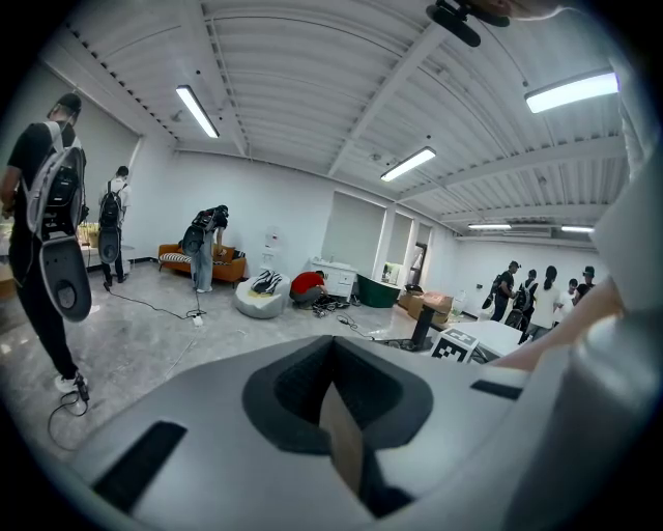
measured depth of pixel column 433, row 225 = 430.3 cm.
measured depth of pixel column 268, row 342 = 144.6 cm.
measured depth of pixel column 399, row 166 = 201.4 cm.
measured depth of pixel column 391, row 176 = 236.6 cm.
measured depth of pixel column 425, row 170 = 233.3 cm.
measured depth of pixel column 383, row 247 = 389.8 cm.
